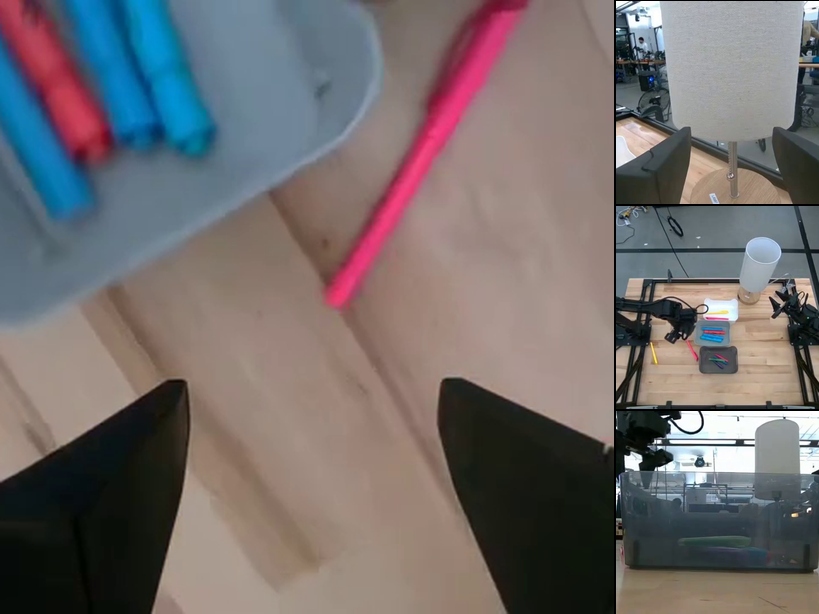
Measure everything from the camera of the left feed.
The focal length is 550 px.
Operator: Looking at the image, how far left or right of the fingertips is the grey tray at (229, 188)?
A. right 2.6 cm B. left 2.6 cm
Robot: B
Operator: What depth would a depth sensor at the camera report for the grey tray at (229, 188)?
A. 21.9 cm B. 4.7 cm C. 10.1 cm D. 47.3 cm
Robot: A
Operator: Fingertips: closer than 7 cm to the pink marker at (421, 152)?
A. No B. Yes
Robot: A
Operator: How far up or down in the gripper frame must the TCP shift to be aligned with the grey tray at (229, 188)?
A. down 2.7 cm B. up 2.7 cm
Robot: B
